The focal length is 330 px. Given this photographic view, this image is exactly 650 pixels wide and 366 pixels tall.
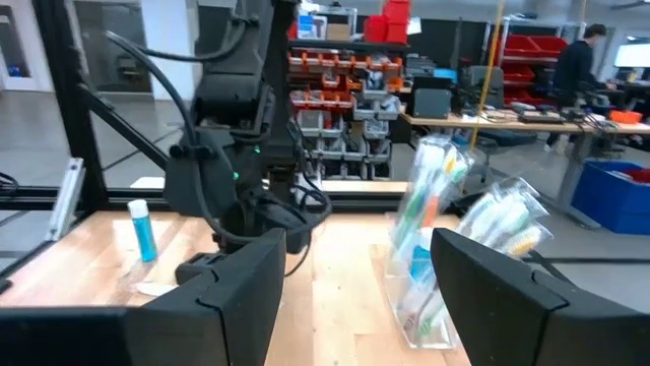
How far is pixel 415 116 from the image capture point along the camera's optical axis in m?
2.157

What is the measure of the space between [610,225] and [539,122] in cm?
95.9

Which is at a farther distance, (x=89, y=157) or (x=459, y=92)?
(x=459, y=92)

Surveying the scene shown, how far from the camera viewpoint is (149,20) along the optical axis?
4766 millimetres

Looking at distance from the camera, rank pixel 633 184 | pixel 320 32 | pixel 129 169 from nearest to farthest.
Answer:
pixel 320 32, pixel 633 184, pixel 129 169

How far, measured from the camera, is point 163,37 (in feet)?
15.844

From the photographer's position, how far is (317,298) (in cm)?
43.2

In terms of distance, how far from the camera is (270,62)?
1.782ft

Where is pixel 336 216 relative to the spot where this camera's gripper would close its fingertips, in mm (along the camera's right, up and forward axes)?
(10, -44, 546)

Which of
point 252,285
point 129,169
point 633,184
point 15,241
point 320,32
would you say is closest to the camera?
point 252,285

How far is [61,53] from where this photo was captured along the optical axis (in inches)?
20.71

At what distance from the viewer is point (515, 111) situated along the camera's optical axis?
2663 millimetres

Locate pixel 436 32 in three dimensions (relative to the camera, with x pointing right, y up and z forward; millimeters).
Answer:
(1523, 2114, 4521)

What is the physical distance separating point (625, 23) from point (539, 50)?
1.242m

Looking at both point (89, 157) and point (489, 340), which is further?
point (89, 157)

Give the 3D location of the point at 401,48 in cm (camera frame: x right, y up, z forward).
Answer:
(47.4, 85.7, 205.6)

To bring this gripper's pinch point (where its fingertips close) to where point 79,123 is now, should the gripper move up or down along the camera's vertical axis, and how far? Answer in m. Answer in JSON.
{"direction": "up", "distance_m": 0.125}

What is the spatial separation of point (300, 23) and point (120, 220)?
182.5 centimetres

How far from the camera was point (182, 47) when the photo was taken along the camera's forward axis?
4.865 meters

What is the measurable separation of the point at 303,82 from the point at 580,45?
292.5cm

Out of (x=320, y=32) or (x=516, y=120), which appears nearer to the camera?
(x=320, y=32)

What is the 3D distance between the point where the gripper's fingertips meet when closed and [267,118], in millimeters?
249

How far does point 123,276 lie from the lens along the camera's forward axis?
1.506 feet

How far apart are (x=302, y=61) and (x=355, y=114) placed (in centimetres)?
48.1

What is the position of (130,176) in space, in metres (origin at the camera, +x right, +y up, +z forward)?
(-1.752, 0.073, 2.912)

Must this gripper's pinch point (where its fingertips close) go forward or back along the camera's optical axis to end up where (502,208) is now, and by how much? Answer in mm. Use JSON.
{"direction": "forward", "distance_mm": 185}

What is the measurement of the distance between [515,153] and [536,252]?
2004mm
